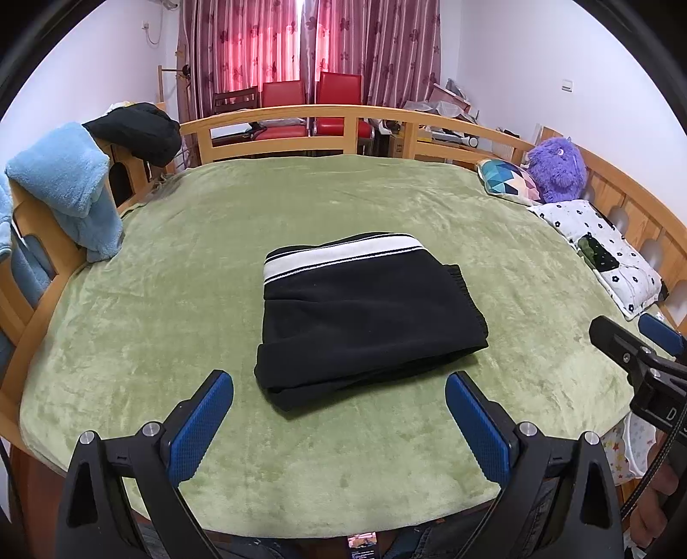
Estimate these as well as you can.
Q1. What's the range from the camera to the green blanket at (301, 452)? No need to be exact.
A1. The picture puts the green blanket at (301, 452) at a depth of 278 millimeters.

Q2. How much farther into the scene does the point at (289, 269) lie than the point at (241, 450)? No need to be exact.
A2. Seen from the camera, the point at (289, 269) lies further off than the point at (241, 450) by about 152 millimeters.

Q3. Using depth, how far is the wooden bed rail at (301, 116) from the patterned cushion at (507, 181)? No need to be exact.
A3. distance from the wooden bed rail at (301, 116) to the patterned cushion at (507, 181) is roughly 923 millimeters

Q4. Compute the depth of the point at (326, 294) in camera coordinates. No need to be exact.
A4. Measured from the camera, the point at (326, 294) is 398 millimeters away.

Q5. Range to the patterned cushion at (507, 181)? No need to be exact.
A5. Along the camera's viewing axis, the patterned cushion at (507, 181) is 898 millimeters out.

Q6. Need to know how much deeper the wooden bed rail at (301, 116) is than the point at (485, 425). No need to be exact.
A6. Measured from the camera, the wooden bed rail at (301, 116) sits behind the point at (485, 425) by 831 millimeters.

